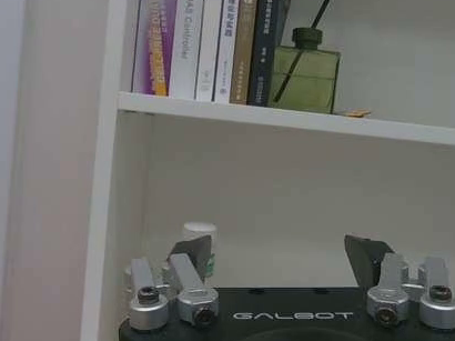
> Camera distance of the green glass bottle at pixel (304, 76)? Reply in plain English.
The green glass bottle at pixel (304, 76) is at a depth of 0.582 m.
